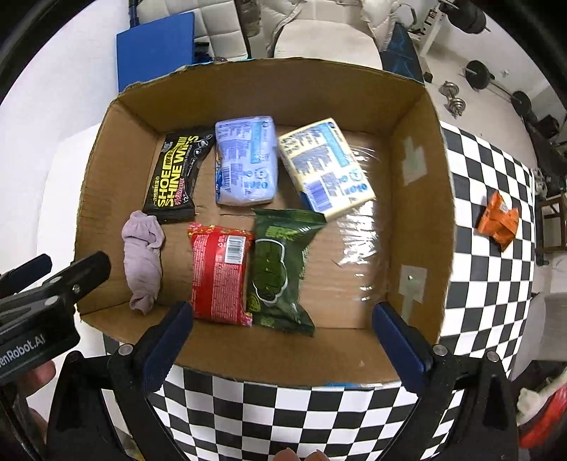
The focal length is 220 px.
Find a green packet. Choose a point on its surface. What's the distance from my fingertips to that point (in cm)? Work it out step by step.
Where the fingertips would meet: at (283, 300), depth ≈ 12.9 cm
Green packet: at (280, 270), depth ≈ 19.1 cm
Forward = object depth − fingertip depth = 19.1 − 12.9 = 6.2 cm
Right of the fingertips ≈ -0.2 cm
Down from the fingertips ≈ -1.1 cm
Distance = √(forward² + right² + down²) = √(6.2² + (-0.2)² + (-1.1)²) = 6.3 cm
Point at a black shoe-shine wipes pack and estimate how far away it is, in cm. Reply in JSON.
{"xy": [175, 176], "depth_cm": 22.8}
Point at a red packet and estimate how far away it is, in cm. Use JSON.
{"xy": [220, 273], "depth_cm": 20.8}
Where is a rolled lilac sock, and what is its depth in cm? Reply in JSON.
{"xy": [144, 259], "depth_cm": 21.2}
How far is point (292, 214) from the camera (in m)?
0.198
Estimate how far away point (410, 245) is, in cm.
18.8
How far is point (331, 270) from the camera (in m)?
0.236
